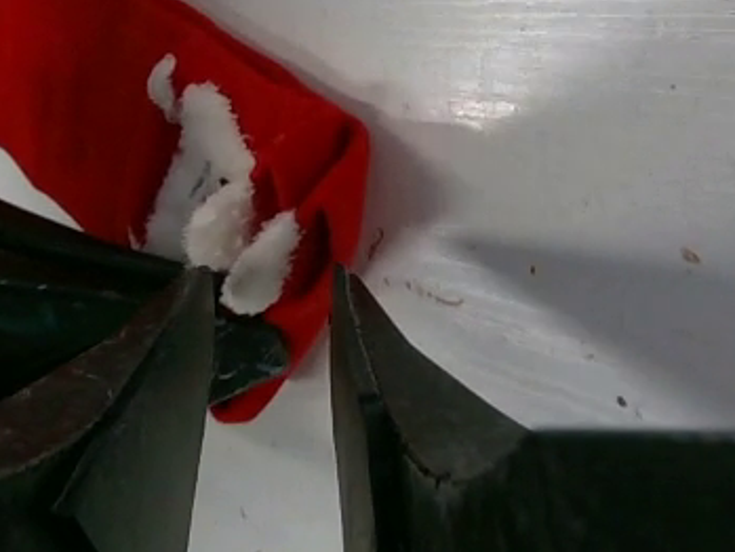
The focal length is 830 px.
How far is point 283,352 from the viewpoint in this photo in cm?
18.2

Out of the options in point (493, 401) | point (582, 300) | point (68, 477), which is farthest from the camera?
point (493, 401)

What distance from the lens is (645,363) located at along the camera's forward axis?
145mm

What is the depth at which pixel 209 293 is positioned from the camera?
139 mm

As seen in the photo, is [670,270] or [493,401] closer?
[670,270]

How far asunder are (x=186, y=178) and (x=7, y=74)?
0.080 meters

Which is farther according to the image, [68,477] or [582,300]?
[582,300]

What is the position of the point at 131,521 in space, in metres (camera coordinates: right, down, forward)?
(-0.023, 0.024, 0.082)

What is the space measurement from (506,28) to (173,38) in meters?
0.080

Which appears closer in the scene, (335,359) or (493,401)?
(335,359)

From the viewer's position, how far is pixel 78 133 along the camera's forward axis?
21.3cm

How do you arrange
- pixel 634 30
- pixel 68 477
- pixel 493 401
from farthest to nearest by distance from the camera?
1. pixel 493 401
2. pixel 634 30
3. pixel 68 477

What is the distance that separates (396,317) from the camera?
6.96 inches

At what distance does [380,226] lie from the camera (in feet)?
0.556

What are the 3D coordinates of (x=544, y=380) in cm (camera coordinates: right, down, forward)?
(3.2, 1.9, 15.9)

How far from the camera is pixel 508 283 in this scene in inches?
6.11

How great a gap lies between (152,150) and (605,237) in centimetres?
10.7

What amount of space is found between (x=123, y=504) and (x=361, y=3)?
104 mm

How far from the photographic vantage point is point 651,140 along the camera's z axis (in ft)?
0.419

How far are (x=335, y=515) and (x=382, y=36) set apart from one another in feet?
0.412

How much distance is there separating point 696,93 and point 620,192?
20 millimetres

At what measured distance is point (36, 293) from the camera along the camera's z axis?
16.0cm

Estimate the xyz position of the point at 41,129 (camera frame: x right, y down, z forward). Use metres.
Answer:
(-0.091, -0.041, 0.222)
